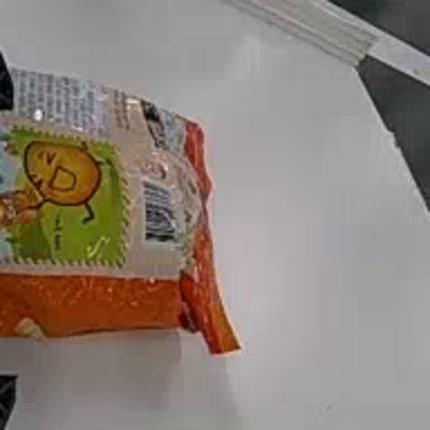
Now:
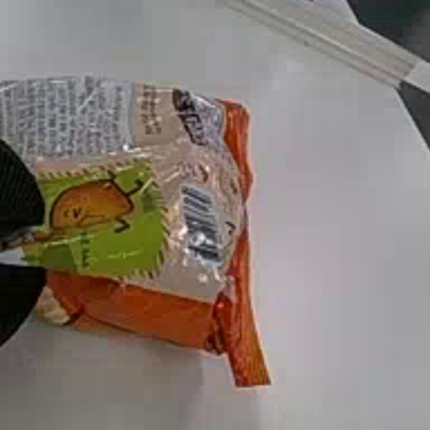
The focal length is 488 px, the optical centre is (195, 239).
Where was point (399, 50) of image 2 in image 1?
[364, 29]
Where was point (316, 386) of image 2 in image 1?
[275, 328]
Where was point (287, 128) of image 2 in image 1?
[252, 105]
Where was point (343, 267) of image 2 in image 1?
[301, 229]
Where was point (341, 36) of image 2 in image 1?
[304, 18]
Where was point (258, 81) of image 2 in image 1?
[225, 61]
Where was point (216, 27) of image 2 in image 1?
[185, 10]
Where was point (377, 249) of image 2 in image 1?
[332, 214]
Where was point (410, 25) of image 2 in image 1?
[380, 1]
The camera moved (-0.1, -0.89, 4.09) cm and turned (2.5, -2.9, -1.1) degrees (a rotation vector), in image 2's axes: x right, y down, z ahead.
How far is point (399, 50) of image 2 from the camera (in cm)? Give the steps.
Match in image 1: (364, 29)
Lens distortion: small
Without the rotation = (364, 29) rotated by (-2.5, 2.9, 1.1) degrees = (393, 54)
Disparity in x = 393 - 399 = -6 px, too small to triangulate
Depth ≈ 60.3 cm
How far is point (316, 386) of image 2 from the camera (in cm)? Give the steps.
Match in image 1: (275, 328)
Lens distortion: small
Without the rotation = (275, 328) rotated by (-2.5, 2.9, 1.1) degrees = (299, 353)
Disparity in y = 353 - 386 = -33 px
Pixels from centre = 353 - 239 = 114 px
Depth = (focal length × move down - pixels from centre × move ahead) / disparity = (488 × (-0.89) - 114 × 4.09) / (-33) = (-434.32 - 466.26) / (-33) = -900.58 / (-33) = 27.3 cm
